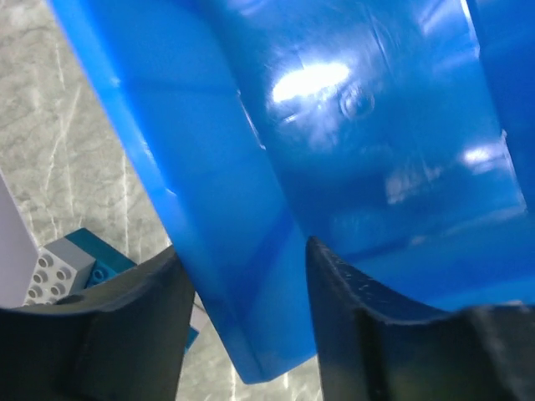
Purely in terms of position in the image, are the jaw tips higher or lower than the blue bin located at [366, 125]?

lower

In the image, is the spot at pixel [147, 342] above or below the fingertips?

below

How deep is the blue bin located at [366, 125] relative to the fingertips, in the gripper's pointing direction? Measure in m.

0.08 m

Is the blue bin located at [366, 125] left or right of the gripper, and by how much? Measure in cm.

6 cm right

